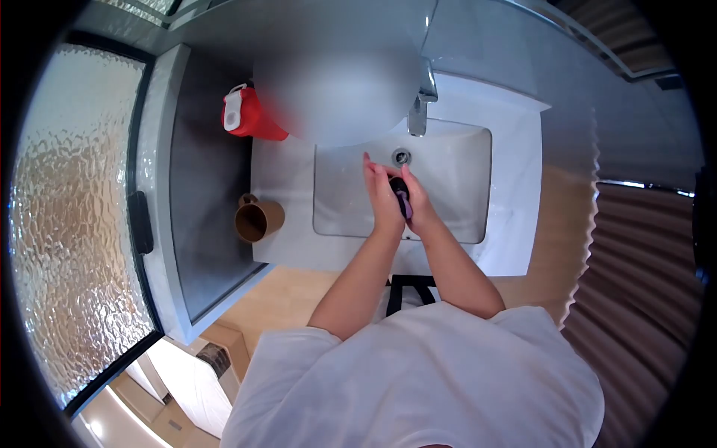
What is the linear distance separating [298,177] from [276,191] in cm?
6.9

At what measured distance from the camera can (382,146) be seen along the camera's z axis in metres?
0.643

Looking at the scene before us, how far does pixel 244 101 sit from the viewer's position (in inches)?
12.91

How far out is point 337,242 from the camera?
58.5 centimetres

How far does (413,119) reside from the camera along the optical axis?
385mm

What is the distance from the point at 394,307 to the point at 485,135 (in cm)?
47.0

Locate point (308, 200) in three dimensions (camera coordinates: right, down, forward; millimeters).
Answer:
(-130, -59, 551)

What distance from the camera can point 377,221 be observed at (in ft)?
1.282

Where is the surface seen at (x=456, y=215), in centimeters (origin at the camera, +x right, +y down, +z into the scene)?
(26.2, -2.5, 59.4)

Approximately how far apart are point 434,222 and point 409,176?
9.2 centimetres

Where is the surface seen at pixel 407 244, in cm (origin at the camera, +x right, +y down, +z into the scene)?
(11.5, 5.0, 56.3)

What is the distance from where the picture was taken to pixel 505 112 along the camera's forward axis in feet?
1.497

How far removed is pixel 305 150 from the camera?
0.533m

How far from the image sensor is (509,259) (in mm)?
538

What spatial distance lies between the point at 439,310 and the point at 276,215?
0.436 meters

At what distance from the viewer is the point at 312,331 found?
1.141ft
